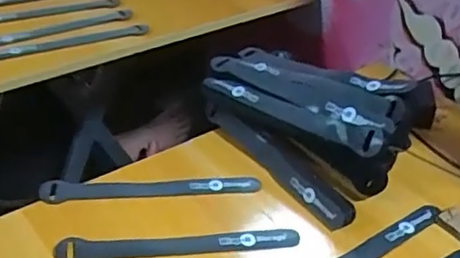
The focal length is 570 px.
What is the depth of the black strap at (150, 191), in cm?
52.1
